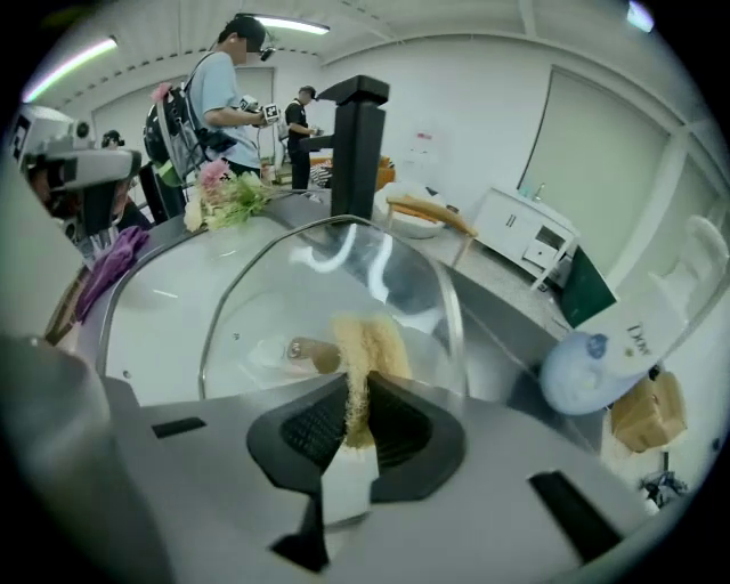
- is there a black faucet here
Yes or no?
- yes
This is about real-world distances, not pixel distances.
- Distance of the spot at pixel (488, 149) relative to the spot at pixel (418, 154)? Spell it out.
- eighty-nine centimetres
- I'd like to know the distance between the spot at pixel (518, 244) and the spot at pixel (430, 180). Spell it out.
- one hundred forty-four centimetres
